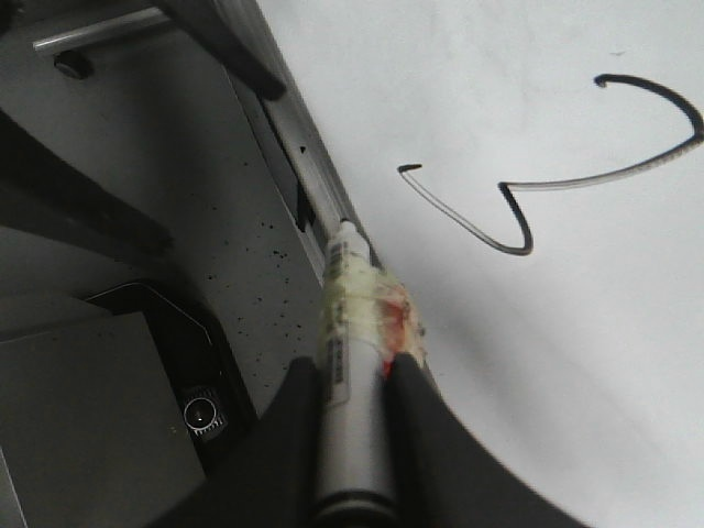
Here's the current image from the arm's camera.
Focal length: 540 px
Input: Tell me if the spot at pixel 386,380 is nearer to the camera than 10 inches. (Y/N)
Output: Y
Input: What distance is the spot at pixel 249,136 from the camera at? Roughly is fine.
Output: 47 inches
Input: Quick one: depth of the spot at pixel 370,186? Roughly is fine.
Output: 10 inches
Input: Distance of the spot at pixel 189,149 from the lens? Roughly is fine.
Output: 47 inches
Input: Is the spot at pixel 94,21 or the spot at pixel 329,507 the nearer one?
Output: The spot at pixel 329,507
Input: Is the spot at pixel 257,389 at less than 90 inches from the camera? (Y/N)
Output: Y
